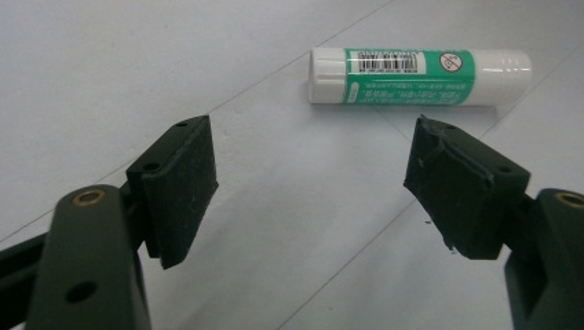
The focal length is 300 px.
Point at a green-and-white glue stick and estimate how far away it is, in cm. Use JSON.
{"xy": [420, 76], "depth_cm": 12.9}
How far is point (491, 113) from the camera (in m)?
0.149
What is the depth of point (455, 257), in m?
0.121
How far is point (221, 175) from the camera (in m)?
0.132
